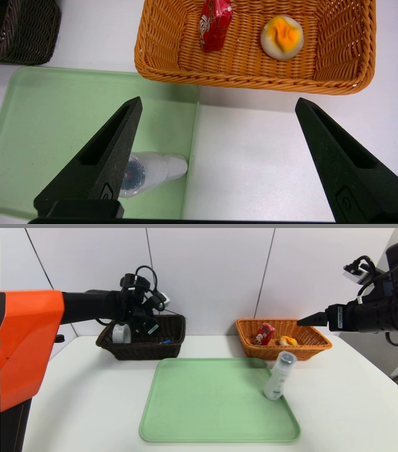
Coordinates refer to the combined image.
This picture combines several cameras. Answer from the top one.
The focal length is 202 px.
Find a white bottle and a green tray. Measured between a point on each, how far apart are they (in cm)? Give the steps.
White bottle: pixel (155, 169), depth ~ 19.4 cm
Green tray: pixel (61, 118), depth ~ 37.2 cm
Difference across the image ~ 21.9 cm
Depth difference = 37.2 - 19.4 = 17.8 cm
Straight-line distance = sqrt(difference across the image**2 + depth difference**2) = sqrt(21.9**2 + 17.8**2) = 28.2 cm
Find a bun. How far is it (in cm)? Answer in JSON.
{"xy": [281, 37], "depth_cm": 29.1}
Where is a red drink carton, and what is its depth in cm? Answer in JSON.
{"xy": [214, 24], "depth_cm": 26.4}
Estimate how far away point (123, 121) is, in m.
0.094
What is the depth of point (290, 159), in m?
0.301
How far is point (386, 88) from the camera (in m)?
0.303
